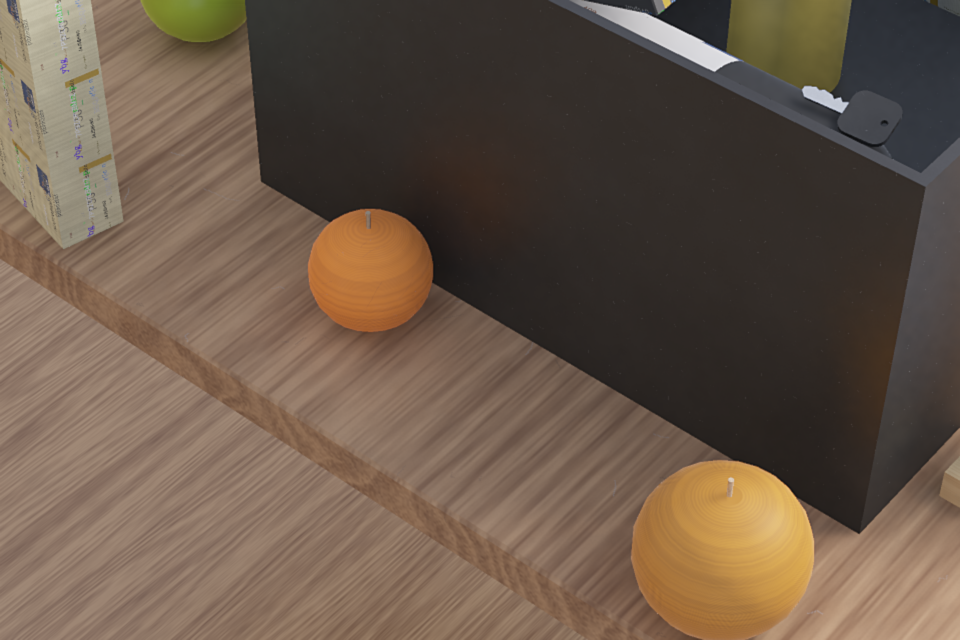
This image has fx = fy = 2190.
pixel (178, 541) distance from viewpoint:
76 in
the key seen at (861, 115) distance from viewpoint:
44 in
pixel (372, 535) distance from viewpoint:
76 in
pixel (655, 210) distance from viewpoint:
40 in
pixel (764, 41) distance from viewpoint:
49 in
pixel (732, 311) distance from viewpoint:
40 in
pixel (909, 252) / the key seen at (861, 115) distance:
8 in
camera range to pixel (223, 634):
73 in
